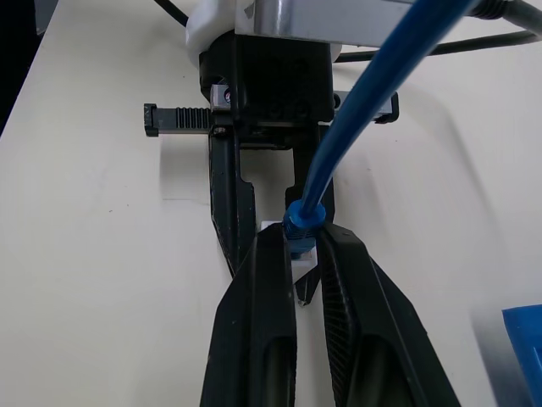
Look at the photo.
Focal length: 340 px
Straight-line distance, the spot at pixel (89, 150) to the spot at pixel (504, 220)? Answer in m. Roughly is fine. 0.22 m
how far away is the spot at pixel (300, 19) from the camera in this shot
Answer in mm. 69 mm
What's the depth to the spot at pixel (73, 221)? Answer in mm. 144 mm
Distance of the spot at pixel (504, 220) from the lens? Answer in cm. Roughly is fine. 19 cm
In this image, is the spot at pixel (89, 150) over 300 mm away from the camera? No
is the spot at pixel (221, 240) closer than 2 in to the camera No
